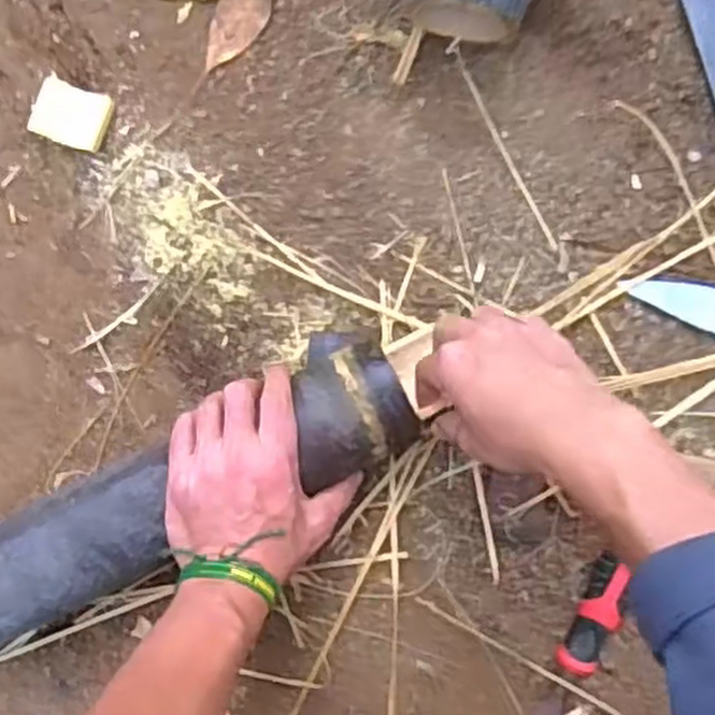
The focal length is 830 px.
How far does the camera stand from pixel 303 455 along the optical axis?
1.772 feet

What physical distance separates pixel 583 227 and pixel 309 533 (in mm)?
294

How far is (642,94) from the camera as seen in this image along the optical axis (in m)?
0.63

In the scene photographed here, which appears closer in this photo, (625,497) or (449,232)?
(625,497)

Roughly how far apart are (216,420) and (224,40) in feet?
1.05

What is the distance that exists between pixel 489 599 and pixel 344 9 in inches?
17.90

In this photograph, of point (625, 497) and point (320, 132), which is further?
point (320, 132)

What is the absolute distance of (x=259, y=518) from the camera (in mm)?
512

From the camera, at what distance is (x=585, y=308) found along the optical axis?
0.61m

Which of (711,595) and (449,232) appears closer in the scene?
(711,595)

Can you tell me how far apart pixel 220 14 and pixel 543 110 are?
0.26m

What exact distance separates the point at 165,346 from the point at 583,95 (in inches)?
14.19

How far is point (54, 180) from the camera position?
64.7 cm

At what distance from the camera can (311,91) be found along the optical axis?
64.6 centimetres

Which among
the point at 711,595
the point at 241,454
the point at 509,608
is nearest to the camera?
the point at 711,595

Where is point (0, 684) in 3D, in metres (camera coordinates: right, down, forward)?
(-0.277, 0.255, 0.609)

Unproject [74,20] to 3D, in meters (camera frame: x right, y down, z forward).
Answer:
(-0.228, -0.271, 0.649)

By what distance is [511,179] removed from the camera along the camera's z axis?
632 millimetres

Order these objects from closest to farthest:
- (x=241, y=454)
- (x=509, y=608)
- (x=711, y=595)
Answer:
(x=711, y=595), (x=241, y=454), (x=509, y=608)

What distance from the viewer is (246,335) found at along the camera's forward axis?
632 millimetres

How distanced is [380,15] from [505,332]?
29.1cm

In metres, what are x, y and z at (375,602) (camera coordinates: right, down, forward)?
(0.012, 0.179, 0.607)

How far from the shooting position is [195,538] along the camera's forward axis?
51.8 cm
